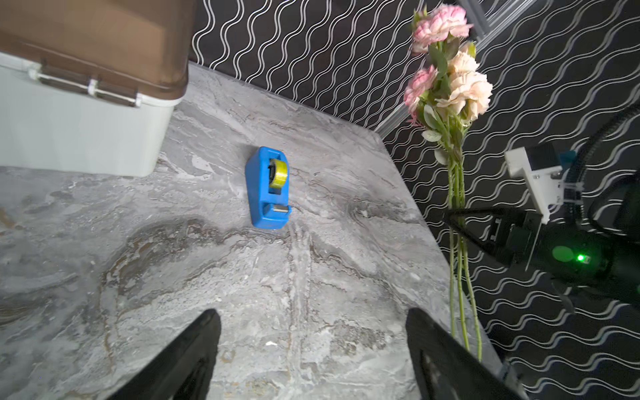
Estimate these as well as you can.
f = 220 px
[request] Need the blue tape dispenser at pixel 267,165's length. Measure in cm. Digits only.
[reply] 11.7
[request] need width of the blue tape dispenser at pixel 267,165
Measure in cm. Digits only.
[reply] 6.2
